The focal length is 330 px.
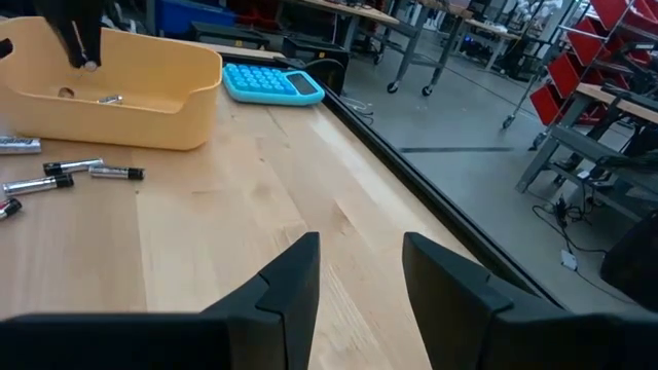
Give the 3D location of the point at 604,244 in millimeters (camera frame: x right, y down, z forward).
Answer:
(1826, 390, 2191)

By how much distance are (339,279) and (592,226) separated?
2806mm

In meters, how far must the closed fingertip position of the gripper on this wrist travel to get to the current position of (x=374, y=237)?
0.225

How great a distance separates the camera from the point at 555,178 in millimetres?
2883

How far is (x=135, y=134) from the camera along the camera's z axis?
34.2 centimetres

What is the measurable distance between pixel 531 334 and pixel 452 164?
2753 millimetres

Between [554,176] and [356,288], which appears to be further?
[554,176]

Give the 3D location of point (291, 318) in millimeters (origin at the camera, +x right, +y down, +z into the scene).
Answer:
(-7, 25, 63)

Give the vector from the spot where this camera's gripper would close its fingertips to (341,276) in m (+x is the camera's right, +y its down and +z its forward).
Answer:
(-0.001, 0.058, 0.169)

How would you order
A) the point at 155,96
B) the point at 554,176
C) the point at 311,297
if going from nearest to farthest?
1. the point at 311,297
2. the point at 155,96
3. the point at 554,176

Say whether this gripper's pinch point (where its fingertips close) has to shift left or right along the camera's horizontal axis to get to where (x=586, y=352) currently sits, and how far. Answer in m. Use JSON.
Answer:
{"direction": "right", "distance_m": 0.020}

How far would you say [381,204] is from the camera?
38.2 centimetres

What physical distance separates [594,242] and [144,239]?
2.716m

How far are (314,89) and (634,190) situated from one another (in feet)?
9.095

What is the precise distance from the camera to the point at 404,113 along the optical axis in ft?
10.958

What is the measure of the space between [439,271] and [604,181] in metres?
3.048

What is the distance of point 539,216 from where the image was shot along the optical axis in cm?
228.0

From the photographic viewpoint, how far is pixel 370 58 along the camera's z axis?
4734 millimetres

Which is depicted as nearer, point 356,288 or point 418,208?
point 356,288

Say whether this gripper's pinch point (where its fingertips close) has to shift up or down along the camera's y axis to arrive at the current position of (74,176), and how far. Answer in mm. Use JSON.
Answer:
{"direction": "up", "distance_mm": 27}

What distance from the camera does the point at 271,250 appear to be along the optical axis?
0.929ft

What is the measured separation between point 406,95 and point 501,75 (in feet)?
9.044

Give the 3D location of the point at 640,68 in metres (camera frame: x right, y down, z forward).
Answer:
(2.692, -1.023, 2.860)

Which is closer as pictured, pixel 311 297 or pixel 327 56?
pixel 311 297

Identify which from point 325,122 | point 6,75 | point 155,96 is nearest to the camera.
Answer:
point 6,75

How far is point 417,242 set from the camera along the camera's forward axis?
94 mm

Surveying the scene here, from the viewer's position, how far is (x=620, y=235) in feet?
7.673
